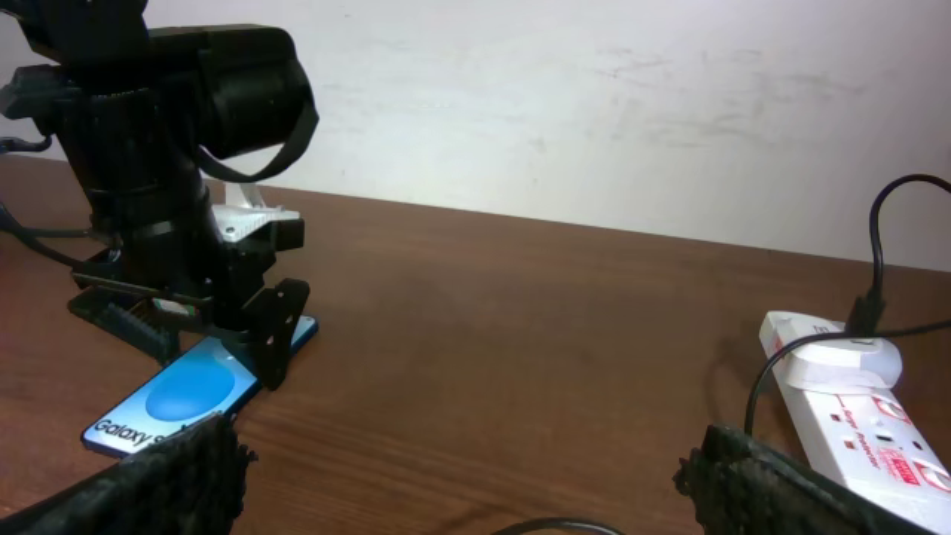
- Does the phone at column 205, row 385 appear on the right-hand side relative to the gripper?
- no
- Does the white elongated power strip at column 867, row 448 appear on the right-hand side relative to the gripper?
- yes
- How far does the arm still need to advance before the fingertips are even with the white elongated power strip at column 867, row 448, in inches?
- approx. 5.5 inches
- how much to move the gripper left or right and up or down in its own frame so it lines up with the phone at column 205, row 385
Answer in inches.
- left: 7.4 inches / down: 5.7 inches
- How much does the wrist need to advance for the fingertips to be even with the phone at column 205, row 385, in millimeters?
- approx. 197 millimeters
